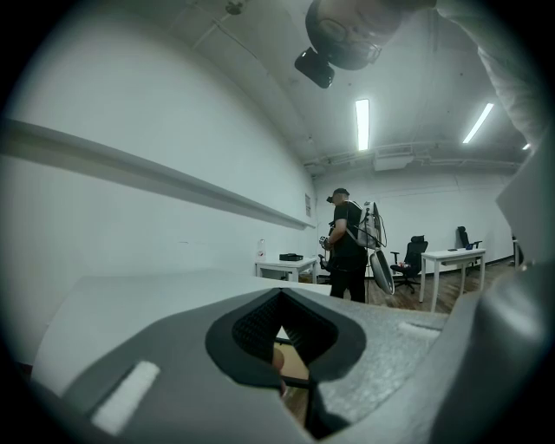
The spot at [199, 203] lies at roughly 1.01 m from the camera.
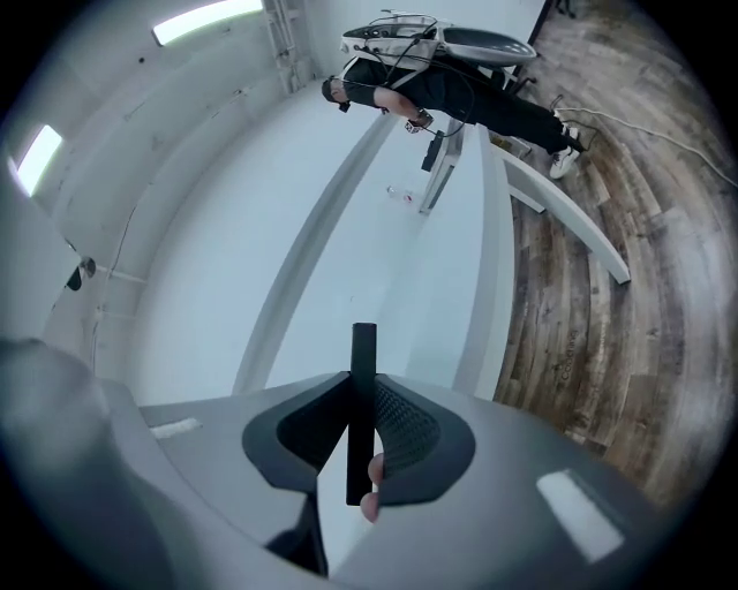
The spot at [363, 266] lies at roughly 1.08 m from the camera.
